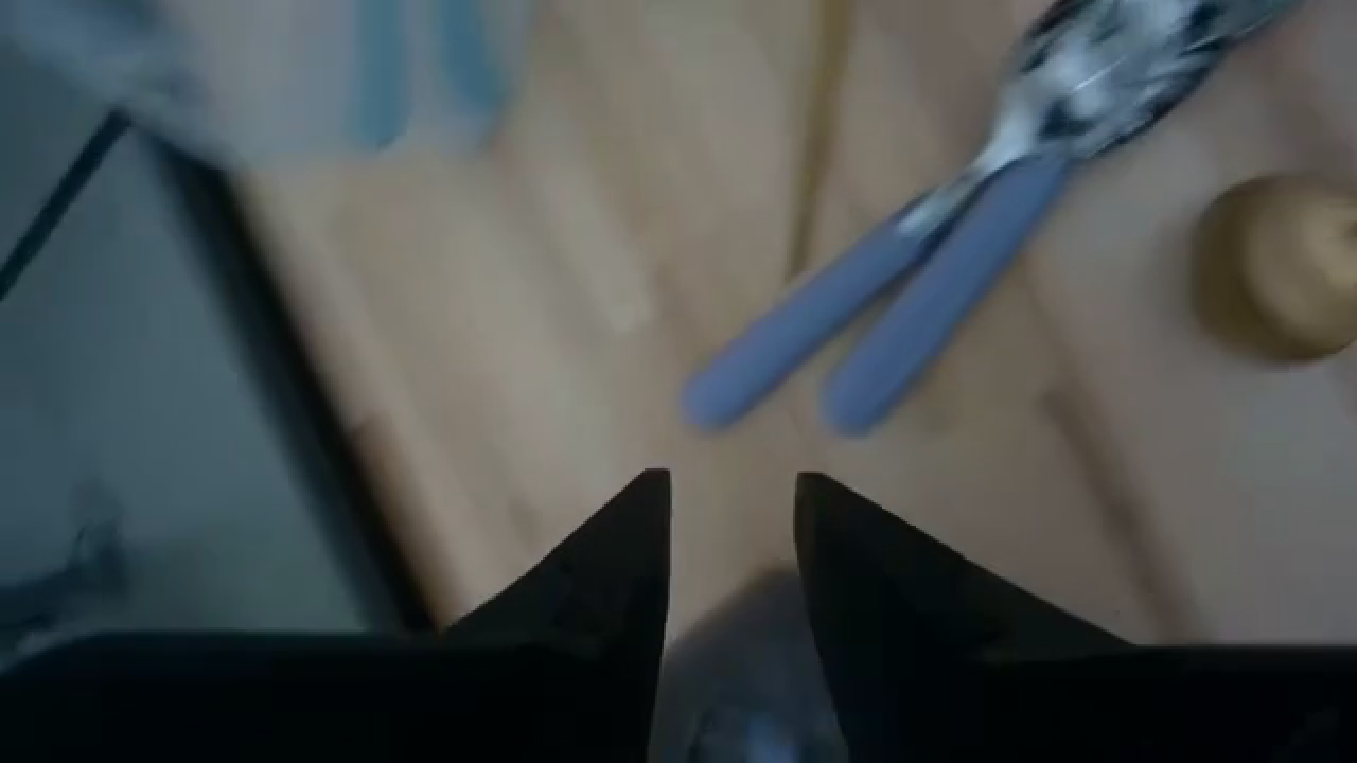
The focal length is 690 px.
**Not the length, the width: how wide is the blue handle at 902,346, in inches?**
Measured across, the blue handle at 902,346 comes to 0.6 in.

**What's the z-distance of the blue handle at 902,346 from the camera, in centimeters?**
The camera sees the blue handle at 902,346 at a depth of 17.9 cm.

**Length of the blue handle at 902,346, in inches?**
Physically, the blue handle at 902,346 is about 3.4 in in length.

